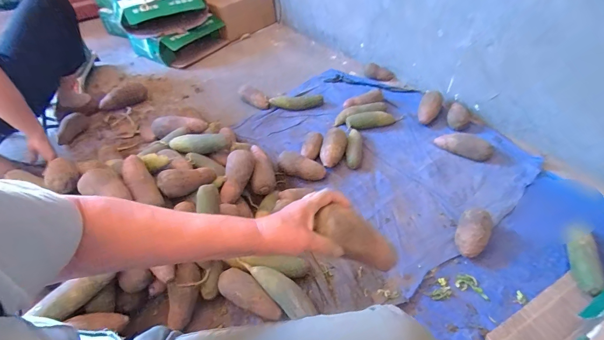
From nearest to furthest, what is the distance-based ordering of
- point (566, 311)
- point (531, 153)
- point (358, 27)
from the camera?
point (566, 311) < point (531, 153) < point (358, 27)

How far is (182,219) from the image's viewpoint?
363 millimetres

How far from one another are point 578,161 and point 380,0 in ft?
2.835

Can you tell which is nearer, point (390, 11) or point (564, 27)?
point (564, 27)

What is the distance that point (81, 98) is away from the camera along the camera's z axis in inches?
46.25

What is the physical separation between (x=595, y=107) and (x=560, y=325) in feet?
1.958

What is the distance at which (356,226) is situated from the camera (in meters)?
0.422

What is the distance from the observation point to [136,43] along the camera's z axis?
1.489 m

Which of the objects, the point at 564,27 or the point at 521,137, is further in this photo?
the point at 521,137

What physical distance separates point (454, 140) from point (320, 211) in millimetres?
803

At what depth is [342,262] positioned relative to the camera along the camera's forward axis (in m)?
0.835

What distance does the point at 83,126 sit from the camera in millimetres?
1132

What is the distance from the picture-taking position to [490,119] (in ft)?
3.644

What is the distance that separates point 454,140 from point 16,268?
3.607ft

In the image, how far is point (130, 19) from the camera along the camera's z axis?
125.6 cm

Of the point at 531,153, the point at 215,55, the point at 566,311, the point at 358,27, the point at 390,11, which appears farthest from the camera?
the point at 215,55

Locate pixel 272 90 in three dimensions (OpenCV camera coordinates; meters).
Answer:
(-0.139, -0.373, 1.505)

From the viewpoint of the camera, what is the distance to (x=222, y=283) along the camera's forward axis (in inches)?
29.25

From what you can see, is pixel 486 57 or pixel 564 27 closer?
pixel 564 27

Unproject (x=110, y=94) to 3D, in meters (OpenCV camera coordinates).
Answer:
(-0.735, -0.288, 1.240)

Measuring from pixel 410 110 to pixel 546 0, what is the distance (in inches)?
19.45

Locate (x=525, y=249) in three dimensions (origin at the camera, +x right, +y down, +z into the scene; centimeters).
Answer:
(57.8, 20.6, 83.6)

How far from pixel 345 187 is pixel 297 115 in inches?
15.46
